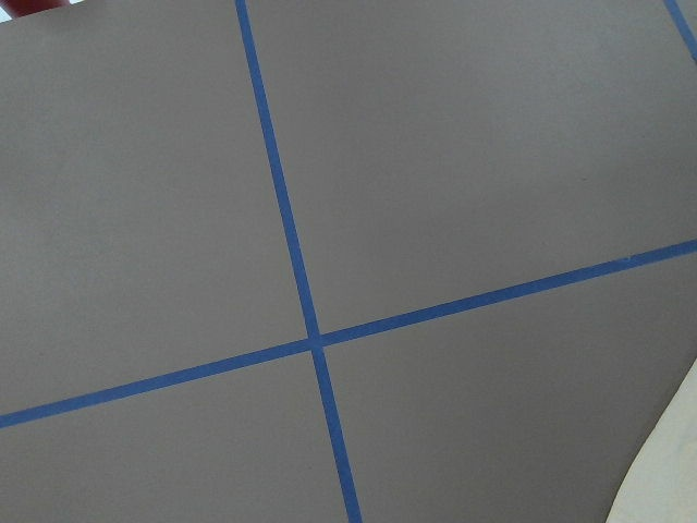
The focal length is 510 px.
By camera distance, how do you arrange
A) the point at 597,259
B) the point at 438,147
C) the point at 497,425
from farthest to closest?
1. the point at 438,147
2. the point at 597,259
3. the point at 497,425

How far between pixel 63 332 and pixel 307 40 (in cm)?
34.6

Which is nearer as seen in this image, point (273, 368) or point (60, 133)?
point (273, 368)

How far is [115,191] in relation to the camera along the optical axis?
0.46m

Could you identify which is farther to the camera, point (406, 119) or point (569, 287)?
point (406, 119)

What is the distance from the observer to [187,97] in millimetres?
481

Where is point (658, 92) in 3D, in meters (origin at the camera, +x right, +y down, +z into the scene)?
(0.279, -0.155, 0.454)

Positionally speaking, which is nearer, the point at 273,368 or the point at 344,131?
the point at 273,368

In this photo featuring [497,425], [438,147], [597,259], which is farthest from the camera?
[438,147]

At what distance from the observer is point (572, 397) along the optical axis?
39.1cm

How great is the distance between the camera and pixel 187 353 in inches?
16.43

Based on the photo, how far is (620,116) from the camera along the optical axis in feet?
1.48

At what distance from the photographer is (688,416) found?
37.7 cm

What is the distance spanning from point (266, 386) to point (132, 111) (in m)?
0.29

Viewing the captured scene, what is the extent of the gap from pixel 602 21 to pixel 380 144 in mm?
245

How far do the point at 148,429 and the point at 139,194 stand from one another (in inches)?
8.05

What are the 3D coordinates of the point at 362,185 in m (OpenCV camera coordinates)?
(0.012, -0.070, 0.448)

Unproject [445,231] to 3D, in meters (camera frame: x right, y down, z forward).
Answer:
(0.083, -0.028, 0.432)

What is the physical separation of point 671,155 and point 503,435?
0.28m

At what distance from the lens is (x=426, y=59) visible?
0.48 meters

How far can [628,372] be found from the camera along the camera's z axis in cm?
39.4

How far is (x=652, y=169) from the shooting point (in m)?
0.44

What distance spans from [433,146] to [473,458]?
26.2 cm
